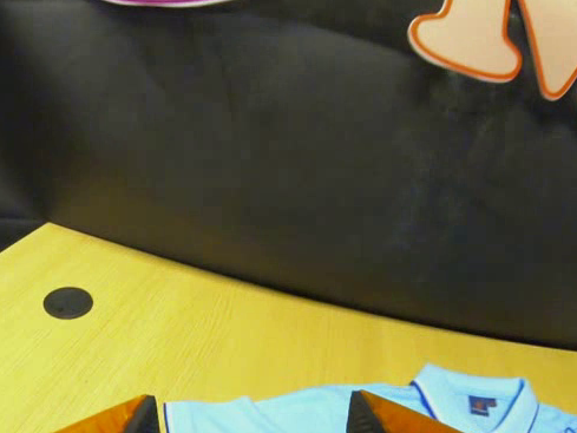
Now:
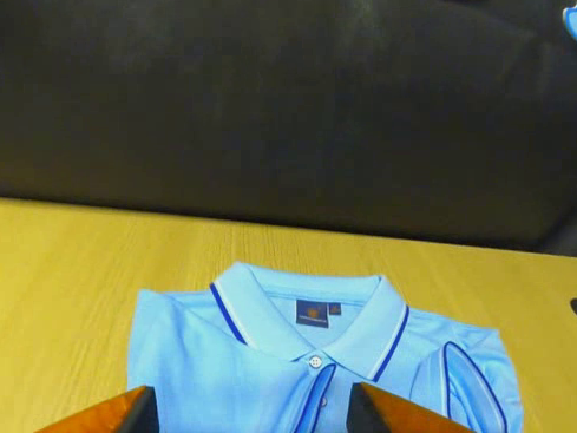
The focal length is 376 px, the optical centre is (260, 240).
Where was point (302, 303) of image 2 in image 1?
[472, 398]
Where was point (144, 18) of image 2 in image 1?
[404, 143]
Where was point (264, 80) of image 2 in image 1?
[480, 216]
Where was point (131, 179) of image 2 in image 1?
[340, 276]
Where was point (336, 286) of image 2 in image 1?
[493, 385]
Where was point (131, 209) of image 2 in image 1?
[326, 299]
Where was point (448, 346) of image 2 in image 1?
[567, 431]
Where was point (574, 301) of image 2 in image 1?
out of view
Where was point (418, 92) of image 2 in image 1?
[575, 235]
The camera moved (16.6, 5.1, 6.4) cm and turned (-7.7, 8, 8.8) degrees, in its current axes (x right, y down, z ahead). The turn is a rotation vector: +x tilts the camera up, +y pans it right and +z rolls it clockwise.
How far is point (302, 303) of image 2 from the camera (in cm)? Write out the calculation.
Match in image 1: (472, 398)
Lens distortion: too large to triangulate
Estimated depth ≈ 30.6 cm
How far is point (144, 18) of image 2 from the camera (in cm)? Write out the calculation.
Match in image 1: (404, 143)
Lens distortion: too large to triangulate
Estimated depth ≈ 25.4 cm
